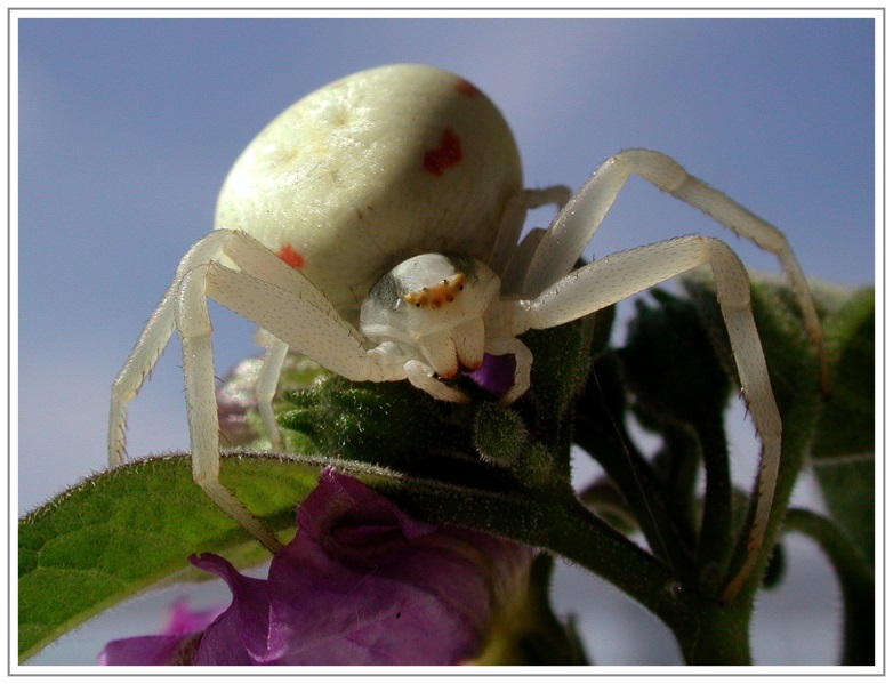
Prompt: How far should the jaws open to grab the white crab spider?
Response: 14 mm.

Prompt: Could you work out the distance between the green leaf at pixel <139, 536> and the purple flower at pixel <351, 592>?
Response: 5 mm.

